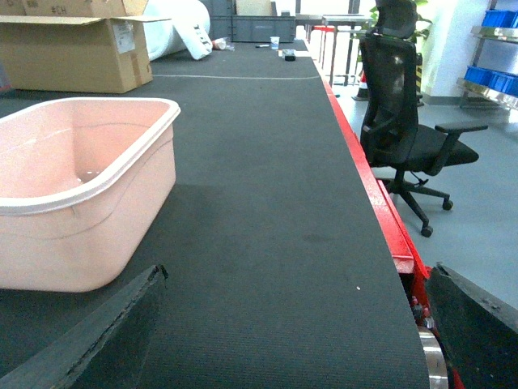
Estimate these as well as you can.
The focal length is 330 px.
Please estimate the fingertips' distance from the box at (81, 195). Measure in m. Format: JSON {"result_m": 0.244}
